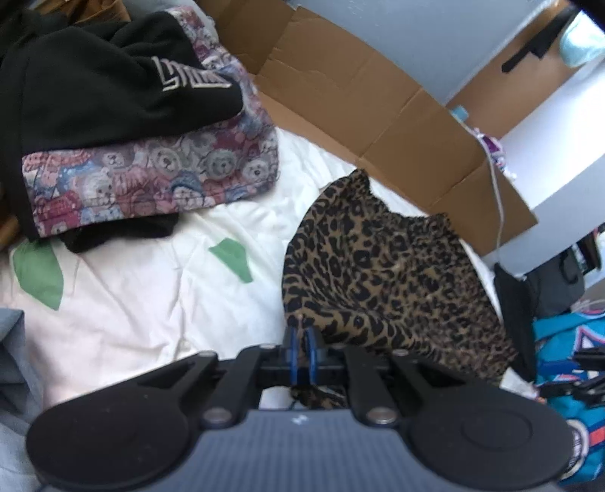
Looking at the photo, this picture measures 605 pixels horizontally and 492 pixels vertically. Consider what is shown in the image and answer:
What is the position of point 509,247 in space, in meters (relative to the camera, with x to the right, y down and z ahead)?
(0.569, -0.052, 0.606)

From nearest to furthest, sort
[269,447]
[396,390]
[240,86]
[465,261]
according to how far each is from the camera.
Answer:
[269,447]
[396,390]
[240,86]
[465,261]

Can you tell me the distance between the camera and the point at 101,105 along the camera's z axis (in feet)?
0.569

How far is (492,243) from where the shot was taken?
60.6 cm

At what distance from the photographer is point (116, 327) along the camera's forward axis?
0.652 ft

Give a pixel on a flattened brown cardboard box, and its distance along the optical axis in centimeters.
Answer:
(360,101), 50.2 centimeters

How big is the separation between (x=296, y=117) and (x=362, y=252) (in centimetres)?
36.7

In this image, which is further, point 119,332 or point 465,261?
point 465,261

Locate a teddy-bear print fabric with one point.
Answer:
(151,170)

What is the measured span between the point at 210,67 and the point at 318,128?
33.7 cm

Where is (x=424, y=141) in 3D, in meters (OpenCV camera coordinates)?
(0.266, -0.268, 0.512)

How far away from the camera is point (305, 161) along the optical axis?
444mm

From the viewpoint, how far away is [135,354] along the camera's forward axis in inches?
7.90

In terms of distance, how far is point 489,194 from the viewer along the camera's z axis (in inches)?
20.32

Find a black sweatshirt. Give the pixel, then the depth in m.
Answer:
(105, 86), 0.170 m

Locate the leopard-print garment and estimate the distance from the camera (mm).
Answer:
(385, 272), 372 mm

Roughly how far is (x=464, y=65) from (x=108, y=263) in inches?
27.52

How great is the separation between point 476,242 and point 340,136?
44.0 centimetres

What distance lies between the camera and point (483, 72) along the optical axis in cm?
53.2

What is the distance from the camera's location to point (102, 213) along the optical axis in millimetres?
187

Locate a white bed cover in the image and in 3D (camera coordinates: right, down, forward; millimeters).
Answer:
[151,302], at (-135, 32, 227)

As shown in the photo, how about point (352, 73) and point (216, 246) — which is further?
point (352, 73)
